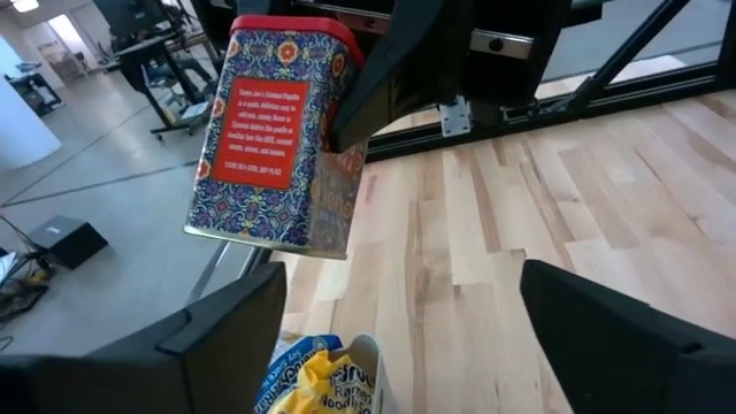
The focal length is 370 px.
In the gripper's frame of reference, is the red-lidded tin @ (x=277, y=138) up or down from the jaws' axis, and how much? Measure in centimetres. up 3.6 cm
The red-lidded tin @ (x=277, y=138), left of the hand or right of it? left
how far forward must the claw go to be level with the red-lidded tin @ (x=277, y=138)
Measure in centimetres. approx. 2.6 cm
